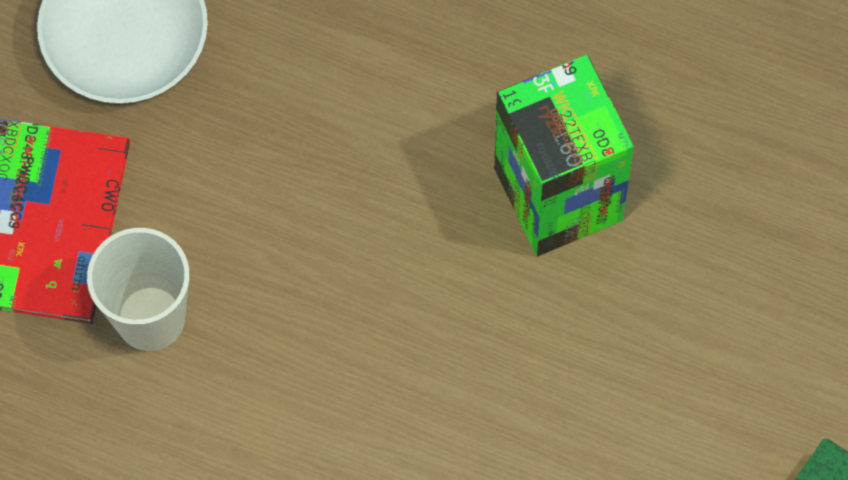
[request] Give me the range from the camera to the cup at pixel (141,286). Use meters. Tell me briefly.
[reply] The camera is 2.07 m from the cup at pixel (141,286).
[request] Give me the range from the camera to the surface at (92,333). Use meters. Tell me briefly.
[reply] The camera is 2.07 m from the surface at (92,333).
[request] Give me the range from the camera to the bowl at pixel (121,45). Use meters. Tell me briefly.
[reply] The camera is 2.14 m from the bowl at pixel (121,45).
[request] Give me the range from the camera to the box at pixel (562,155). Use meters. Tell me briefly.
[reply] The camera is 1.96 m from the box at pixel (562,155).
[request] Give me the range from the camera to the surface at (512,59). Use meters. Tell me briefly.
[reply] The camera is 2.13 m from the surface at (512,59).
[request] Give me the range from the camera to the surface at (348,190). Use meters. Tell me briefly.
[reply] The camera is 2.10 m from the surface at (348,190).
